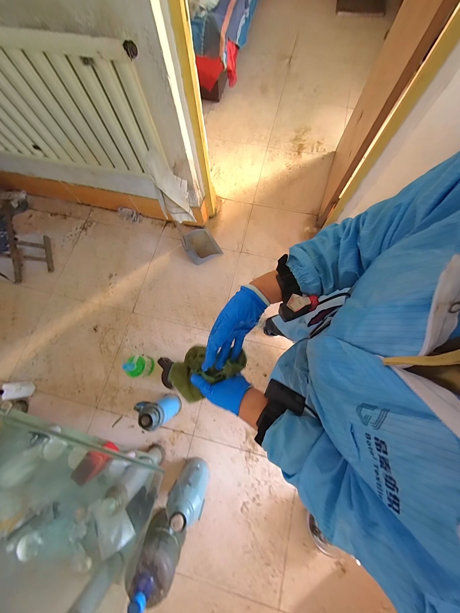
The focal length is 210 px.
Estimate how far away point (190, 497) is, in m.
0.91
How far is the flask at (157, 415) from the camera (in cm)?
108.1
